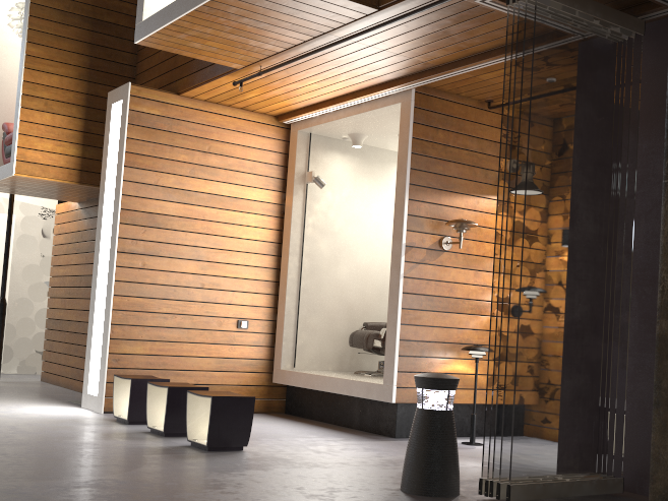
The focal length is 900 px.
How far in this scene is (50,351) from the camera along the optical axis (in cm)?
1141

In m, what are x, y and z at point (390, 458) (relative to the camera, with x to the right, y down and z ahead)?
(0.41, 1.52, 6.50)

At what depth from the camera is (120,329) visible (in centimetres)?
837

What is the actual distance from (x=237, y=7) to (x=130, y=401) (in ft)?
11.0

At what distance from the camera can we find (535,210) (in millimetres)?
5102

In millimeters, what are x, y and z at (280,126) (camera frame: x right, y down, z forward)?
(-558, -1287, 9412)

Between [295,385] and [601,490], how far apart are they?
402 centimetres

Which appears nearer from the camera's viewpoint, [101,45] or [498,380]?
[498,380]

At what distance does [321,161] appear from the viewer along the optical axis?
9.46 metres

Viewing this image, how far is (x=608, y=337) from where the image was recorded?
542 cm

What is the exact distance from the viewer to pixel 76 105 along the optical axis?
9.45 m

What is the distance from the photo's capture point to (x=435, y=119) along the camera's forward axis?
7898mm

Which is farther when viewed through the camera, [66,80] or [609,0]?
[66,80]

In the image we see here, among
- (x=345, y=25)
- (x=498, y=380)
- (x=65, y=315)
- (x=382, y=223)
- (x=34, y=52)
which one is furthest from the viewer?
(x=65, y=315)

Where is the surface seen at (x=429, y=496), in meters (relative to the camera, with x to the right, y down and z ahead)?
(0.54, 1.40, 5.06)

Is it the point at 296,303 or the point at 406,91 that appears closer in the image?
the point at 406,91

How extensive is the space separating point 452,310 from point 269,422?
6.67 feet

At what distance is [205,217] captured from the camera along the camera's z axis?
350 inches

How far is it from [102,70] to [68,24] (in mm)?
553

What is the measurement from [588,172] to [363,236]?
4.54 metres

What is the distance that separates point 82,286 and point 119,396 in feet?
9.88

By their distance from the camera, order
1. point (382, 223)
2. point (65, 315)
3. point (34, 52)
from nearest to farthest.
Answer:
1. point (34, 52)
2. point (382, 223)
3. point (65, 315)

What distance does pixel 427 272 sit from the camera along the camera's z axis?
25.6ft
